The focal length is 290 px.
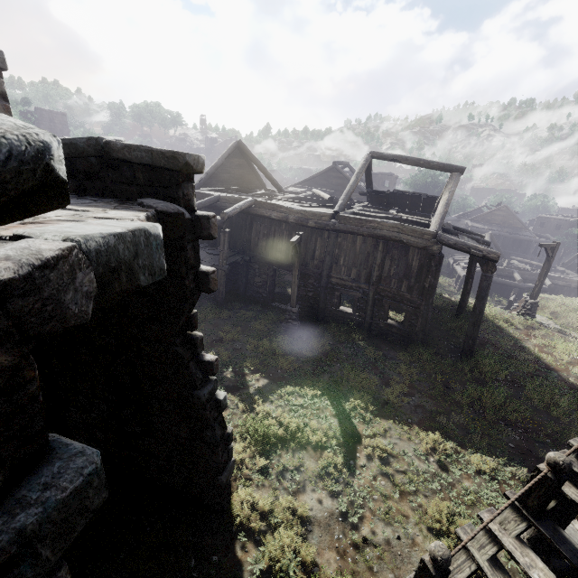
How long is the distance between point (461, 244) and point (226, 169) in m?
15.5

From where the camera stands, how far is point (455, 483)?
7.58m

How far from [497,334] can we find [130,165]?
18.1m

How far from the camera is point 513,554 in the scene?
4348 millimetres

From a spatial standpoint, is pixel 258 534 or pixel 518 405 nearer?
pixel 258 534

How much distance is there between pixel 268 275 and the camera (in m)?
16.2

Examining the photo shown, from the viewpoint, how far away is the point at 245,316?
15094 millimetres

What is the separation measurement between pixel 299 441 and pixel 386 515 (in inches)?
106

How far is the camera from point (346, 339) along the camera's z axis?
13.8m

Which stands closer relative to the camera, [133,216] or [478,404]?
[133,216]

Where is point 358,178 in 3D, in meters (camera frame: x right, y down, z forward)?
(3.80, -6.00, 15.67)

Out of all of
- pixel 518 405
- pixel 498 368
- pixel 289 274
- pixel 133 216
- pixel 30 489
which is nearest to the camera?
pixel 30 489

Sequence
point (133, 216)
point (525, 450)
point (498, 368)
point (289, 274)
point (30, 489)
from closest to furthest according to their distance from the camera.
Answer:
point (30, 489) → point (133, 216) → point (525, 450) → point (498, 368) → point (289, 274)

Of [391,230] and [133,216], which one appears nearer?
[133,216]

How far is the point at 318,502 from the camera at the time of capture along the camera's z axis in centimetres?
689

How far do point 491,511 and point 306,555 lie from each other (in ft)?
11.4

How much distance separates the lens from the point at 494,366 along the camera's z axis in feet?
39.5

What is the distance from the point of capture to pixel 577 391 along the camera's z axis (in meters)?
11.5

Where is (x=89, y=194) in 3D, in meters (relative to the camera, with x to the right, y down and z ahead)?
(-2.88, -1.36, 4.18)

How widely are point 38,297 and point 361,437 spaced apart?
30.4 feet

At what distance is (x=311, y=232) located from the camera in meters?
14.6

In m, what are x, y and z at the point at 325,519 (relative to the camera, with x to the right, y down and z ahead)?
(0.83, 5.22, 6.54)

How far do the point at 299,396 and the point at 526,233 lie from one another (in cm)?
4913
